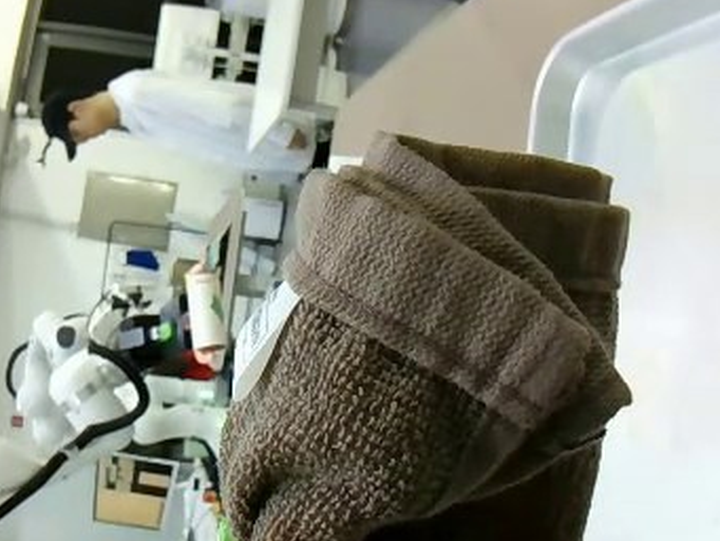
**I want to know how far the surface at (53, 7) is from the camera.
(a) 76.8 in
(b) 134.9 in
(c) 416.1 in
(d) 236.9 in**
(d) 236.9 in

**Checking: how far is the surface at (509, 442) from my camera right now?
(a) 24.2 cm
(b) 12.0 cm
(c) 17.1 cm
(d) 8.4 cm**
(b) 12.0 cm

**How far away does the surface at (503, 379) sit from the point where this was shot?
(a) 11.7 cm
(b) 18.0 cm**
(a) 11.7 cm

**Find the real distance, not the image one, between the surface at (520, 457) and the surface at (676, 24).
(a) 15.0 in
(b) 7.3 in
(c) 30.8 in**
(a) 15.0 in

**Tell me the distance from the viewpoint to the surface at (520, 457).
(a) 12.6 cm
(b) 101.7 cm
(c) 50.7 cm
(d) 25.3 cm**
(a) 12.6 cm

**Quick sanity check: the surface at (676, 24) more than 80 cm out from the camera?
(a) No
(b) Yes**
(a) No

